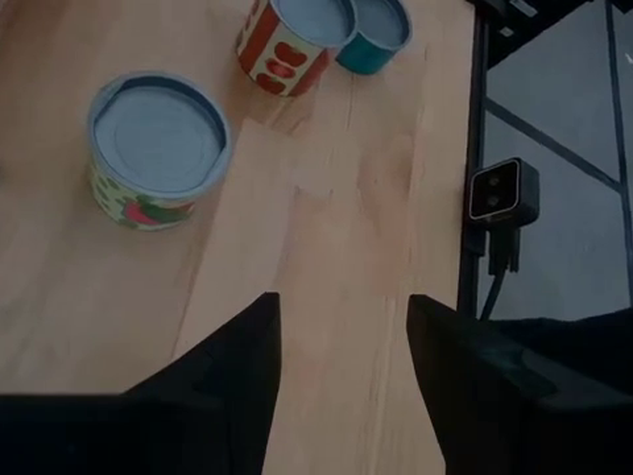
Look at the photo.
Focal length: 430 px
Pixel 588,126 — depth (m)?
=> 2.247m
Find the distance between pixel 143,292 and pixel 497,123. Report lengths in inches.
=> 75.9in
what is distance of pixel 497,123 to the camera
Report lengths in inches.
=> 73.3in
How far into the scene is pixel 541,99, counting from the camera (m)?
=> 2.086m
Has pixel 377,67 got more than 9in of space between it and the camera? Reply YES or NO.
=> YES
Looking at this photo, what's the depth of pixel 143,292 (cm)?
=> 22.8cm
